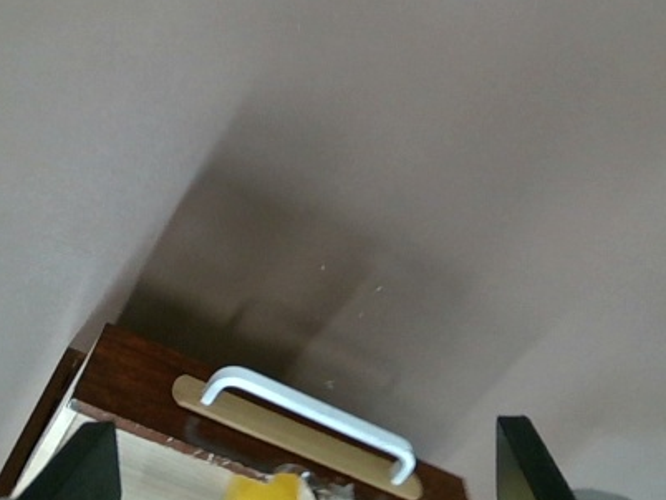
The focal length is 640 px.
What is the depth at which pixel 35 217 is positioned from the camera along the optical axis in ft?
1.793

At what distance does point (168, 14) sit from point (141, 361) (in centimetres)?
24.9

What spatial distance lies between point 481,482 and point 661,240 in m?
0.343

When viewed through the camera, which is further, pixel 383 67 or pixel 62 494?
pixel 383 67

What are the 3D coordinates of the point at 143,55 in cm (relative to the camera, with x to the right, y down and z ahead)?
(-14.1, -14.6, 47.2)

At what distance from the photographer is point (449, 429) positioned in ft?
2.252

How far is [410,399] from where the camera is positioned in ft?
2.173

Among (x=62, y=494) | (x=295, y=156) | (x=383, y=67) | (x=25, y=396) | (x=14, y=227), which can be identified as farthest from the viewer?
(x=25, y=396)

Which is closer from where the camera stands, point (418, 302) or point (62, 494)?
point (62, 494)

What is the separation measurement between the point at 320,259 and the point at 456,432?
262 mm

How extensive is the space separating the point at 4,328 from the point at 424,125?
42.8 centimetres

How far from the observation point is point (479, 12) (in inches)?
17.82

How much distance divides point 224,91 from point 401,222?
184mm

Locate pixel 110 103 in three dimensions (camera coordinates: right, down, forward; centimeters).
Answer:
(-17.2, -11.4, 49.2)

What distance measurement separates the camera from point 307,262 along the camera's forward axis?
57.1 centimetres

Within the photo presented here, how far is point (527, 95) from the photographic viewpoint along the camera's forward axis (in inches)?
19.16

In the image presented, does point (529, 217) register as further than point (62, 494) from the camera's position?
Yes

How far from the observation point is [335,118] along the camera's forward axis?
0.498 meters

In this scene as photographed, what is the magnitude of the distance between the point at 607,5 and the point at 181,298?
0.429 m

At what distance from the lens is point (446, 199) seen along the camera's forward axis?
53.7 cm

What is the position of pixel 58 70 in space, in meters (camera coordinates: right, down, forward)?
(-0.207, -0.136, 0.478)

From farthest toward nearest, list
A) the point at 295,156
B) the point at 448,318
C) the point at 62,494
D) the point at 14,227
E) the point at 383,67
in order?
1. the point at 448,318
2. the point at 14,227
3. the point at 295,156
4. the point at 383,67
5. the point at 62,494

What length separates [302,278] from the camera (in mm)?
580
